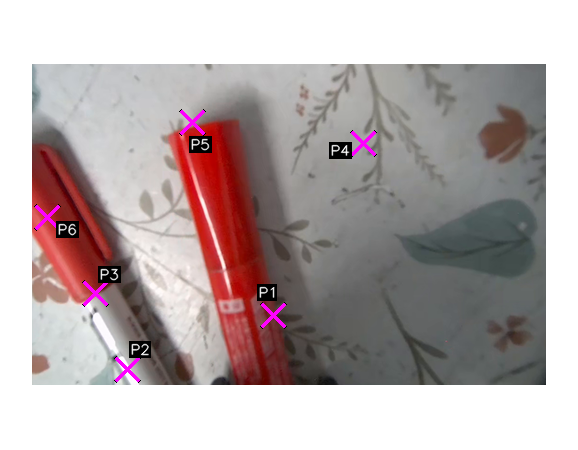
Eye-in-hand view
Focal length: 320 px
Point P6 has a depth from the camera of 7.7 cm.
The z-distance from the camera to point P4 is 8.0 cm.
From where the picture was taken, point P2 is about 8.6 cm away.
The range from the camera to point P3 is 8.2 cm.
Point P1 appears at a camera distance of 8.3 cm.
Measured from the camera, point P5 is 8.1 cm away.
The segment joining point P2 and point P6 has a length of 4.3 cm.
